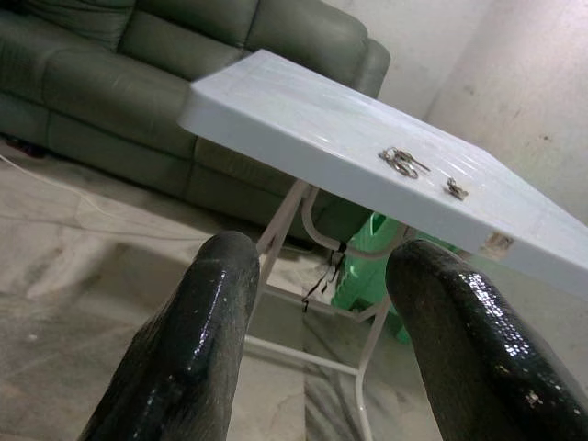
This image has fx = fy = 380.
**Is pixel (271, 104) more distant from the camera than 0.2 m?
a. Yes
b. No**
a

